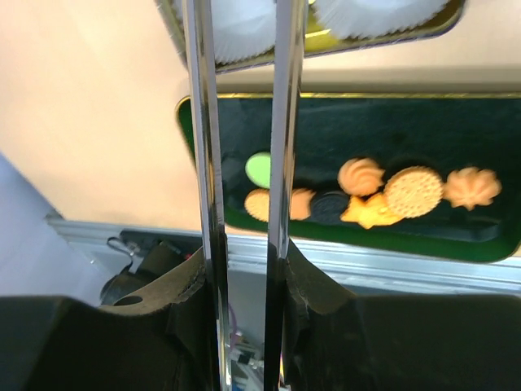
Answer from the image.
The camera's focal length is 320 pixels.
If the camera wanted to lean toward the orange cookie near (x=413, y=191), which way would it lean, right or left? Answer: right
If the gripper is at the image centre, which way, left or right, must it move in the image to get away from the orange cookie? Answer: left
